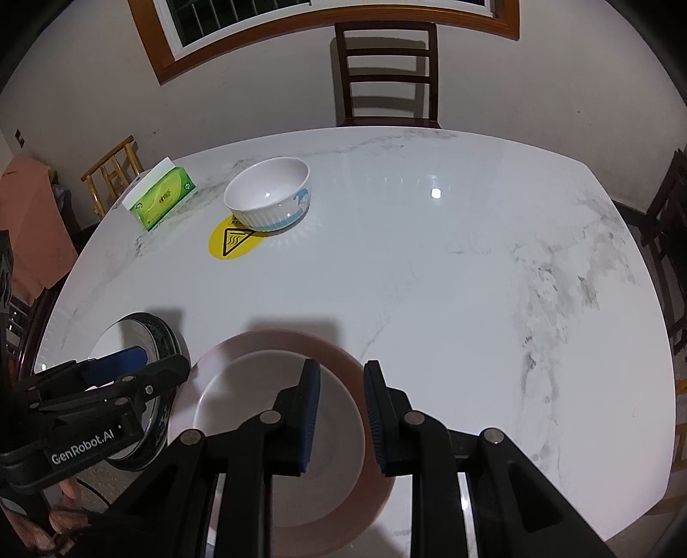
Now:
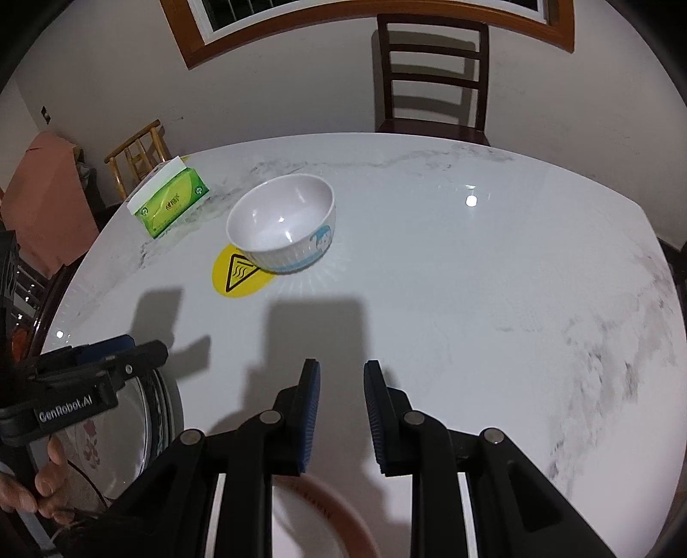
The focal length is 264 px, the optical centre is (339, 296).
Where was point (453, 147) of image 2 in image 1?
[405, 131]
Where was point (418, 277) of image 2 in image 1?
[381, 224]
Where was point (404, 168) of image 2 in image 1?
[363, 151]
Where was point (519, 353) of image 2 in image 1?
[473, 269]
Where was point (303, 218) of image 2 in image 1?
[284, 190]
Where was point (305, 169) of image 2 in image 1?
[281, 160]
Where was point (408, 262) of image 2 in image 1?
[372, 214]
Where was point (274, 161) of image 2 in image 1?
[252, 157]
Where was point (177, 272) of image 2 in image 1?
[175, 251]
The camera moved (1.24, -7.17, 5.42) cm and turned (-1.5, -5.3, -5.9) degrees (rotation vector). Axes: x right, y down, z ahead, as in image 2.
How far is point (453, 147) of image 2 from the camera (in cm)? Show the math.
In image 1: (405, 131)
Lens distortion: too large to triangulate
Depth by eye: about 36.7 cm
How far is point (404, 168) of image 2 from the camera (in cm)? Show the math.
In image 1: (363, 151)
Lens distortion: too large to triangulate
Depth by eye: about 34.8 cm
